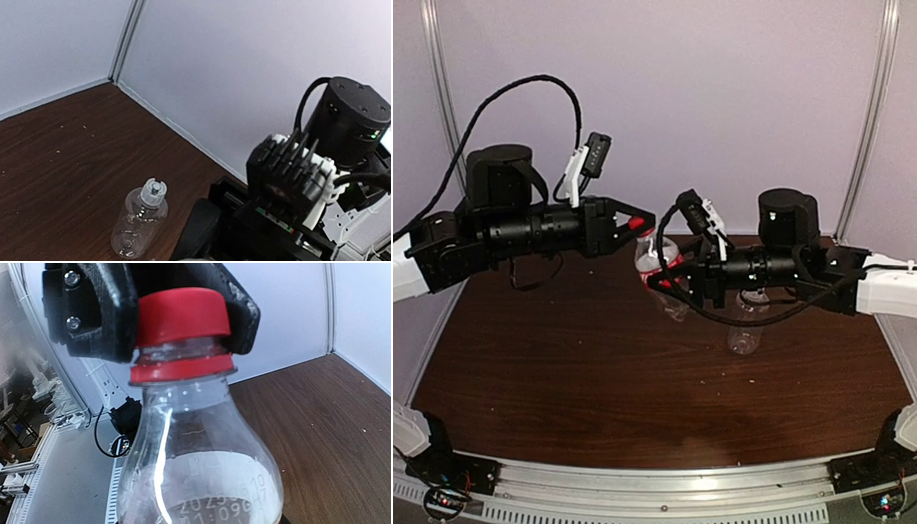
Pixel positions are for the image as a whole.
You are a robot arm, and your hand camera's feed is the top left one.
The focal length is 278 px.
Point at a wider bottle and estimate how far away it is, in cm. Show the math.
Location: (140, 223)
Opposite edges: (120, 210), (160, 226)
Size in the image = √((160 - 120)² + (226 - 210)²) = 43 px
True size ≈ 6.4 cm
Depth = focal length · true size / size in the image = 278 · 6.4 / 43 = 41.4 cm
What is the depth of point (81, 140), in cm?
62.8
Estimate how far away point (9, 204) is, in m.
0.42
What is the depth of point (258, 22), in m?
0.65
